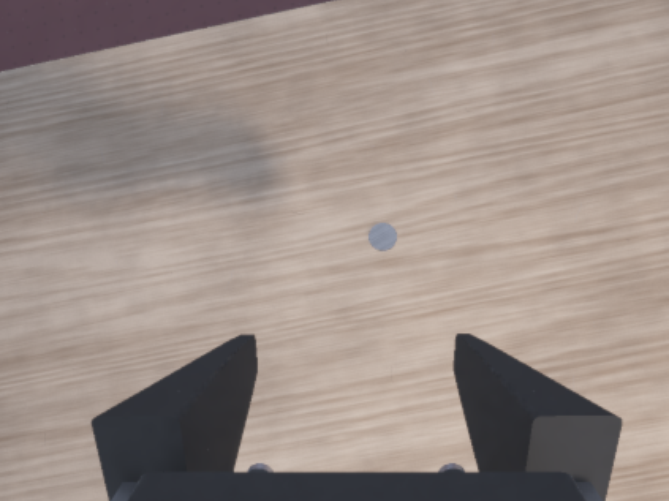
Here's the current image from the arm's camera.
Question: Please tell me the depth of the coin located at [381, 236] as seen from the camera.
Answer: about 13.0 in

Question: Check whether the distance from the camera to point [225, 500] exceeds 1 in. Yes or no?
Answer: yes

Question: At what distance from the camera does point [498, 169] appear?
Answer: about 13.0 in

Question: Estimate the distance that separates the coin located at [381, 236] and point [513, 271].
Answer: about 3.8 in

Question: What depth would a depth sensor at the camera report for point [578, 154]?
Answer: about 12.9 in

